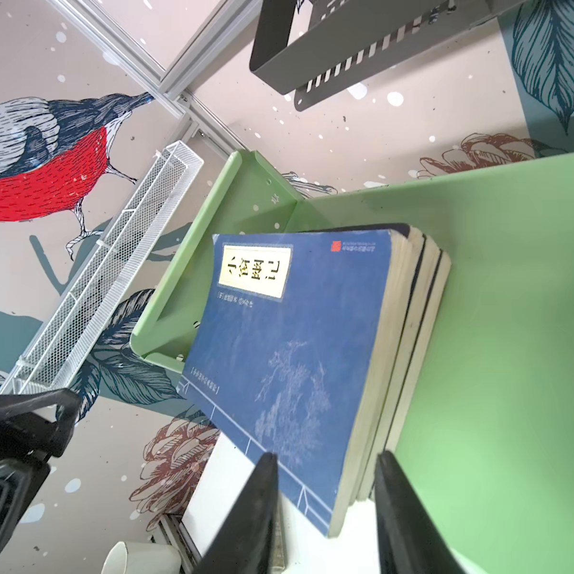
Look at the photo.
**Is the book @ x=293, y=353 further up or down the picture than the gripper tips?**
In the picture, the book @ x=293, y=353 appears further up.

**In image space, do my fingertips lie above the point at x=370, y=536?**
Yes.

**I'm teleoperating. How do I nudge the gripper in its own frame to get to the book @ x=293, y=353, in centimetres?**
You'd move 1.6 centimetres to the left, 2.9 centimetres down and 8.5 centimetres forward.

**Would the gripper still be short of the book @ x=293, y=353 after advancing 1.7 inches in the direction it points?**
yes

